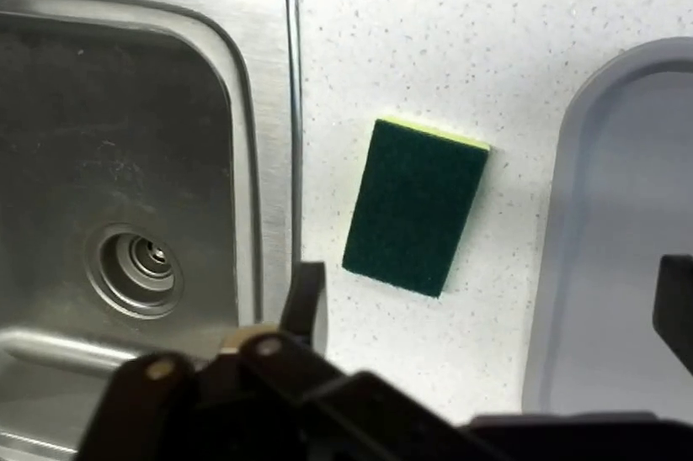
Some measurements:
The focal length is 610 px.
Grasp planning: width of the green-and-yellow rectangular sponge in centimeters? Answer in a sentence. The estimated width of the green-and-yellow rectangular sponge is 6.9 centimeters.
